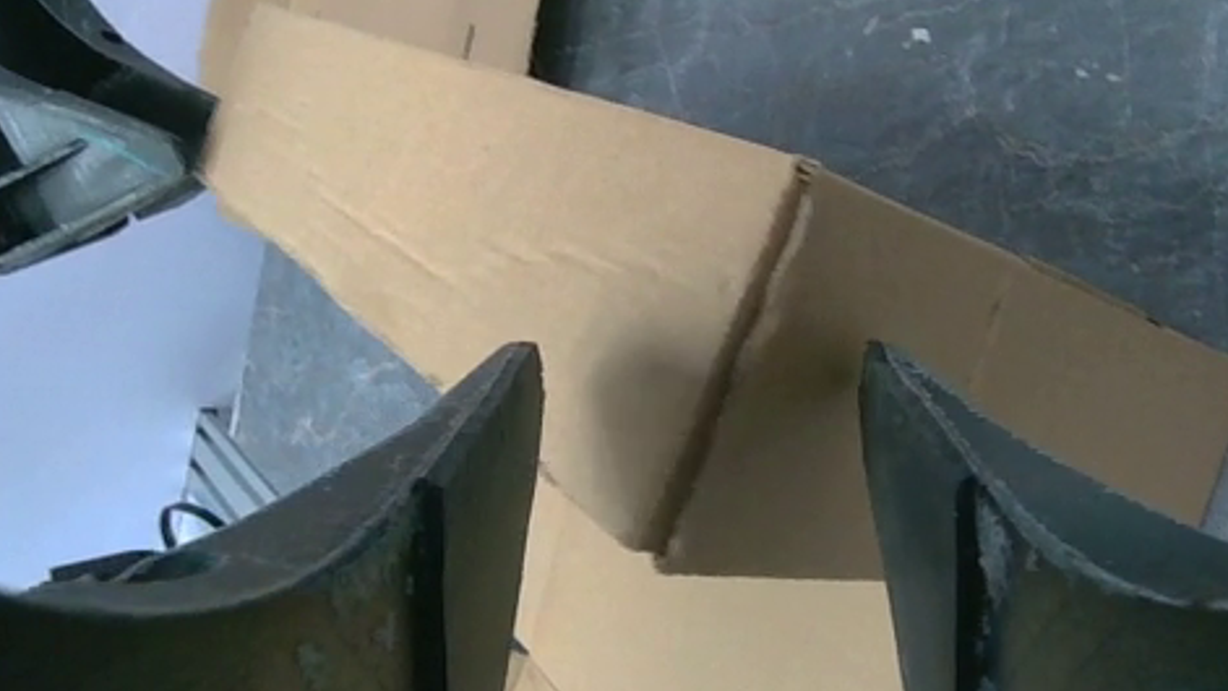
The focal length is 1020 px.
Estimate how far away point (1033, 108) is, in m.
0.317
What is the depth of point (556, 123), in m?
0.192
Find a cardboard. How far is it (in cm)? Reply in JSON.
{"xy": [702, 282], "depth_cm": 15.3}
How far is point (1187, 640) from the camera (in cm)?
4.8
